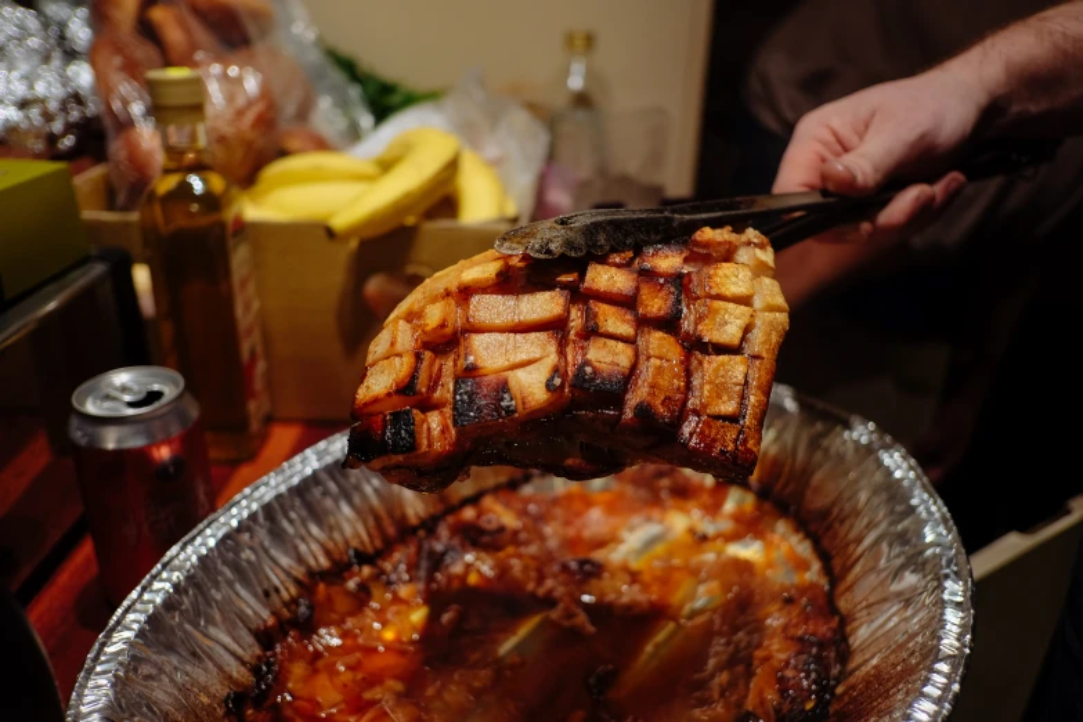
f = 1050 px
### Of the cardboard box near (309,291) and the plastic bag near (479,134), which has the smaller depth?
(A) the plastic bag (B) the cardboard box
(B)

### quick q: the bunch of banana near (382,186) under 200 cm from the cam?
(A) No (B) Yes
(B)

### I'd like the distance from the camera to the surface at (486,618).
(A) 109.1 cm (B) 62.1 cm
(B)

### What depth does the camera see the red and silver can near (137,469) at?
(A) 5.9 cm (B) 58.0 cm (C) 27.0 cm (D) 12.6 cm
(B)

